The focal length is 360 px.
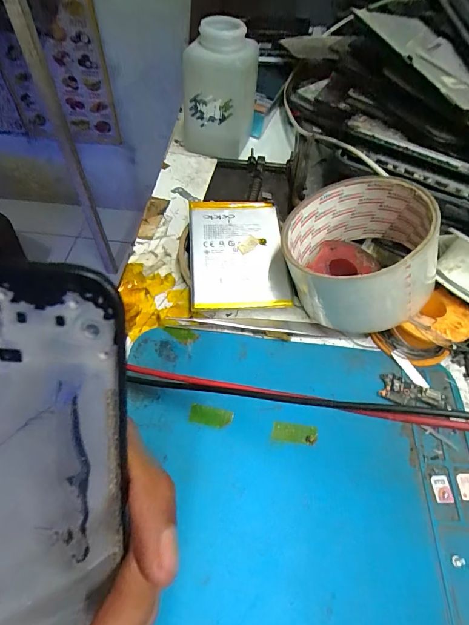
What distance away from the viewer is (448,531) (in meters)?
0.17

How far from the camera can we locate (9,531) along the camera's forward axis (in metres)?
0.10

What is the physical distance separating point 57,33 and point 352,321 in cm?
150.3

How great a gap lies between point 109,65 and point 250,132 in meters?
1.07

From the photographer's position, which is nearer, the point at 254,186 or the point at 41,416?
the point at 41,416

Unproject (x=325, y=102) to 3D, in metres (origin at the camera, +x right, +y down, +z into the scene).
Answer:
(0.082, -0.189, 0.321)

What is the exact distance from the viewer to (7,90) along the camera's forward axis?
123.7cm

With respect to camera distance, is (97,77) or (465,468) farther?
(97,77)

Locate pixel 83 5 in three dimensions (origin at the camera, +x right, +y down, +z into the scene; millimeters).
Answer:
(-461, -936, 1085)

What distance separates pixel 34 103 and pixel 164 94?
0.64 metres

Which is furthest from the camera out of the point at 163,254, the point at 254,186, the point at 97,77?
the point at 97,77

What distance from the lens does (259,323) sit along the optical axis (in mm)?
225

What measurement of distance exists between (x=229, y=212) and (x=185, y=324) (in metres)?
0.09

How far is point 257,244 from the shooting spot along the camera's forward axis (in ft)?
0.79

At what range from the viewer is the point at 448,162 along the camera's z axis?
0.23 metres

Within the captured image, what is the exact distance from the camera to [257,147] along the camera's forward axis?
14.41 inches

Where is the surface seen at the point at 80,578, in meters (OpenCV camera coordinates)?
(-0.048, 0.082, 0.110)

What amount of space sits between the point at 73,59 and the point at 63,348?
4.973 feet

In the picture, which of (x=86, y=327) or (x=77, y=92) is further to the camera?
(x=77, y=92)

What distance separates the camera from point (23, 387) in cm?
7.9

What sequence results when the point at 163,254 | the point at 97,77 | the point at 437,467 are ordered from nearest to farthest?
the point at 437,467
the point at 163,254
the point at 97,77

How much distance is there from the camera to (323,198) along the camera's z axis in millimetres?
225

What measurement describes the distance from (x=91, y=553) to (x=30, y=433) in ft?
0.16
